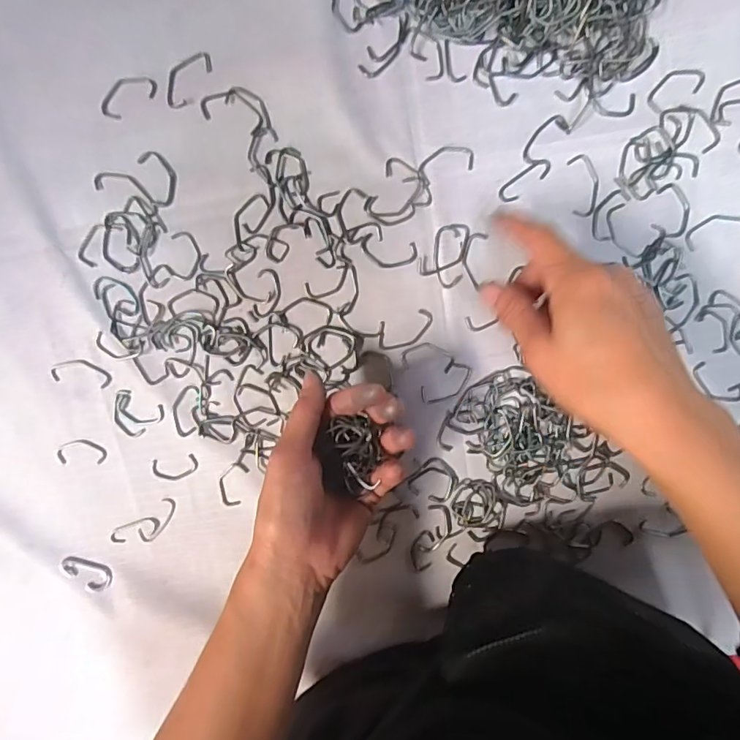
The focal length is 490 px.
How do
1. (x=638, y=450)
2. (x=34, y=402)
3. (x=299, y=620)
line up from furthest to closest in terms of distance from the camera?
(x=34, y=402), (x=299, y=620), (x=638, y=450)

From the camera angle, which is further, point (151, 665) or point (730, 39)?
point (151, 665)

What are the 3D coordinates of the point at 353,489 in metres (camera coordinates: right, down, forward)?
(-0.010, 0.073, 0.302)

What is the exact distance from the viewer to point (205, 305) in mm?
336

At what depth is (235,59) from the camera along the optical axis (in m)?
0.310

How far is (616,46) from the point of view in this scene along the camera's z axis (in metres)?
0.307

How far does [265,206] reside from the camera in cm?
32.7

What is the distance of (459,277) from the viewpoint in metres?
0.335

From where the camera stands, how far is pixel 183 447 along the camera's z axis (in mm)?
354

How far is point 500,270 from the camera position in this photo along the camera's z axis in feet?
1.091

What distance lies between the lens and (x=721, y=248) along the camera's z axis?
329mm

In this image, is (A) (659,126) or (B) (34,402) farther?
(B) (34,402)

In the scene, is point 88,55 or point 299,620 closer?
point 299,620

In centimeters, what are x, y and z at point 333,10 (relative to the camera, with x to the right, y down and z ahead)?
(-2.2, -22.3, 30.5)

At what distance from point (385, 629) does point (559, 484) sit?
0.563 feet

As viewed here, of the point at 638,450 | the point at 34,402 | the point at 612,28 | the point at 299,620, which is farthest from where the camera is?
the point at 34,402

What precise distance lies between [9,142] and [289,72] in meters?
0.187

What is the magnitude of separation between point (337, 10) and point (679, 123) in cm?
22.8

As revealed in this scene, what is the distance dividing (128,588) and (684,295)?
17.72 inches

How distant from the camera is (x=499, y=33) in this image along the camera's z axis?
1.001ft

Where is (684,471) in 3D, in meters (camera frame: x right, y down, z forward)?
(0.136, 0.044, 0.213)

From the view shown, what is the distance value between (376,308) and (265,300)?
0.076 metres

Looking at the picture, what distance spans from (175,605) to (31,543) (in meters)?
0.116
